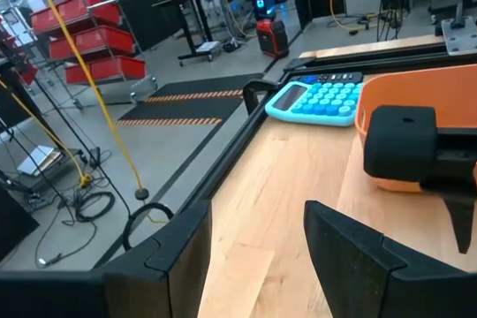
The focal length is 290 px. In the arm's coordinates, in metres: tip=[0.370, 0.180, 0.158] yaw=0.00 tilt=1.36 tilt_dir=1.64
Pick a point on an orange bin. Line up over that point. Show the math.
Orange bin: at (458, 88)
Going straight down, the gripper lands: below the picture
Offset right in the picture ≈ 0.224 m
Offset up in the picture ≈ 0.240 m
Picture right, in the arm's axes = (cos(yaw), sin(yaw)) = (cos(0.00), sin(0.00)) = (1.000, 0.000)
Picture up, in the arm's axes = (-sin(yaw), cos(yaw)) = (0.000, 1.000)
Move = offset right * picture right + offset up * picture up = 0.224 * (1.000, 0.000) + 0.240 * (0.000, 1.000) = (0.224, 0.240) m
New position = tip + move = (0.370, 0.180) + (0.224, 0.240) = (0.594, 0.420) m
Distance to move = sqrt(0.224^2 + 0.240^2) = 0.328 m
Lined up already (within 0.02 m)? 0.328 >= 0.02, so no
